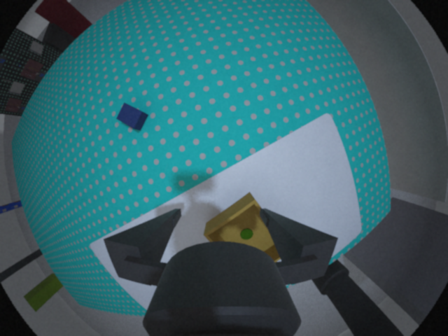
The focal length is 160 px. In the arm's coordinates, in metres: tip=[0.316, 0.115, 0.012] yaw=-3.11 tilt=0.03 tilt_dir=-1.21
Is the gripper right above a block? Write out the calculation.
Block: pixel (132, 117)
Where the gripper would land: (220, 198)
Gap right in the picture ≈ -0.131 m
Gap up in the picture ≈ 0.124 m
Picture right, in the arm's axes = (cos(yaw), sin(yaw)) = (cos(-3.11), sin(-3.11)) = (-1.000, -0.032)
Picture up, in the arm's axes = (-sin(yaw), cos(yaw)) = (0.032, -1.000)
Move = gap right · picture right + gap up · picture up = -0.131 · (-1.000, -0.032) + 0.124 · (0.032, -1.000) = (0.135, -0.120) m
Target = tip + move = (0.316, 0.115) + (0.135, -0.120) = (0.451, -0.005) m
Distance to move = √(0.135² + (-0.120)²) = 0.181 m
Lined up (within 0.02 m)? 0.181 ≥ 0.02, so no
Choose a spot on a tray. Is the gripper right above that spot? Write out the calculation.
Tray: pixel (240, 224)
Where the gripper would land: (220, 198)
Gap right in the picture ≈ 0.032 m
Gap up in the picture ≈ -0.042 m
Picture right, in the arm's axes = (cos(yaw), sin(yaw)) = (cos(-3.11), sin(-3.11)) = (-1.000, -0.032)
Picture up, in the arm's axes = (-sin(yaw), cos(yaw)) = (0.032, -1.000)
Move = gap right · picture right + gap up · picture up = 0.032 · (-1.000, -0.032) + (-0.042) · (0.032, -1.000) = (-0.033, 0.041) m
Target = tip + move = (0.316, 0.115) + (-0.033, 0.041) = (0.283, 0.156) m
Distance to move = √((-0.033)² + 0.041²) = 0.053 m
Lined up (within 0.02 m)? 0.053 ≥ 0.02, so no
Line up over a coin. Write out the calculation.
Coin: pixel (246, 234)
Where the gripper would land: (220, 198)
Gap right in the picture ≈ 0.041 m
Gap up in the picture ≈ -0.059 m
Picture right, in the arm's axes = (cos(yaw), sin(yaw)) = (cos(-3.11), sin(-3.11)) = (-1.000, -0.032)
Picture up, in the arm's axes = (-sin(yaw), cos(yaw)) = (0.032, -1.000)
Move = gap right · picture right + gap up · picture up = 0.041 · (-1.000, -0.032) + (-0.059) · (0.032, -1.000) = (-0.043, 0.058) m
Target = tip + move = (0.316, 0.115) + (-0.043, 0.058) = (0.273, 0.173) m
Distance to move = √((-0.043)² + 0.058²) = 0.072 m
Already lined up (within 0.02 m)? 0.072 ≥ 0.02, so no
